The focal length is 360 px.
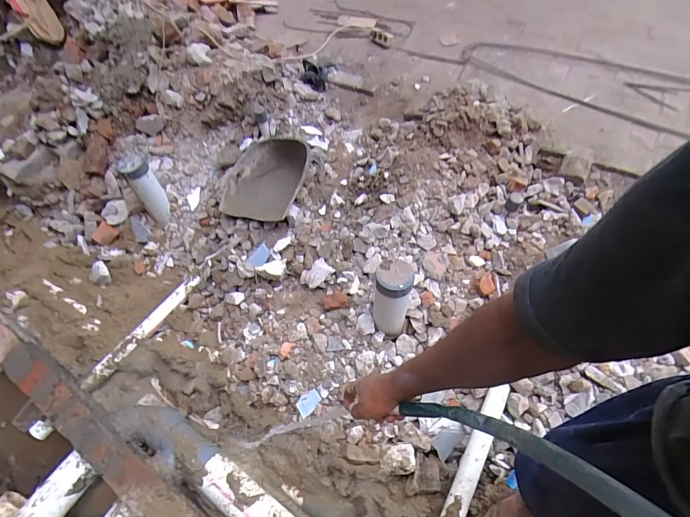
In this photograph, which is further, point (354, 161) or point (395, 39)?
point (395, 39)

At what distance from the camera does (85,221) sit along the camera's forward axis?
184.9 centimetres

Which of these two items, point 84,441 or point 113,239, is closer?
point 84,441

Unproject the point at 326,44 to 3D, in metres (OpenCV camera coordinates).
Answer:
(-0.111, -1.287, 2.154)

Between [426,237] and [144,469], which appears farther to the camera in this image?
[426,237]

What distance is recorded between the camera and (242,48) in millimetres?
1968

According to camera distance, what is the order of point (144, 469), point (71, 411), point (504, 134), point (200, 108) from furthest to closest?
point (200, 108) → point (504, 134) → point (71, 411) → point (144, 469)

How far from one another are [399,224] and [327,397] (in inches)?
26.47

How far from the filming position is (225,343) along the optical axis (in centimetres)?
140.0

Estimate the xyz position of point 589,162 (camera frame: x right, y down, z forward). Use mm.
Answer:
(1029, -404, 1501)

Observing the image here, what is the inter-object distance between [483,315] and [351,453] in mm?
914

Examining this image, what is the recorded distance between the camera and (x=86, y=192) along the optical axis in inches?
70.89

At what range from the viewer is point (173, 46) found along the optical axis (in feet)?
5.836

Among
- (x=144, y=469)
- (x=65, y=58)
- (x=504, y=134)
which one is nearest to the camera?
(x=144, y=469)

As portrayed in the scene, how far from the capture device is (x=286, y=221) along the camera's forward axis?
151.1 cm

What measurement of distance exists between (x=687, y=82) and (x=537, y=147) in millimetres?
895

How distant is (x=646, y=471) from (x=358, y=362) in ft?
2.877

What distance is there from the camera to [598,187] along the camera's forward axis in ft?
4.826

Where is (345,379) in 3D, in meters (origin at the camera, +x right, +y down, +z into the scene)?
(0.003, 0.405, 1.206)

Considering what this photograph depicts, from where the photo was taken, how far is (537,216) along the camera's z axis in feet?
4.649

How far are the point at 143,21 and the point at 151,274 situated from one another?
1.369 m

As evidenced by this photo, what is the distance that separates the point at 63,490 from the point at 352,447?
2.955 ft

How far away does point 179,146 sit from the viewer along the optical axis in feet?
5.989
